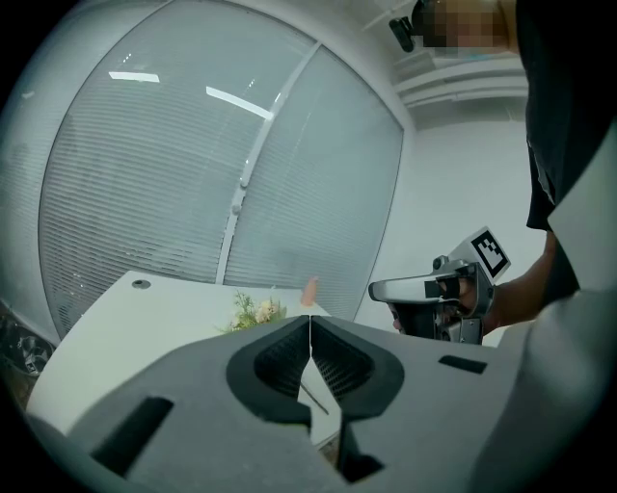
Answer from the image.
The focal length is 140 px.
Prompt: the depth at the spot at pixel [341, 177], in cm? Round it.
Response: 82 centimeters

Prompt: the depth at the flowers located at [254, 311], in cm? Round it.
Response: 32 centimeters

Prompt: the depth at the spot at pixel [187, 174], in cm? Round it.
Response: 44 centimeters

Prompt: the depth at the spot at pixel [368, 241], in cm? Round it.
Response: 108 centimeters

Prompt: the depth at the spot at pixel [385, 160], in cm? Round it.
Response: 102 centimeters

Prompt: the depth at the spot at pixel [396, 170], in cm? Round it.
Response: 113 centimeters

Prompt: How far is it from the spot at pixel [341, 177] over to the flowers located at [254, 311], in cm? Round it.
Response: 83 centimeters

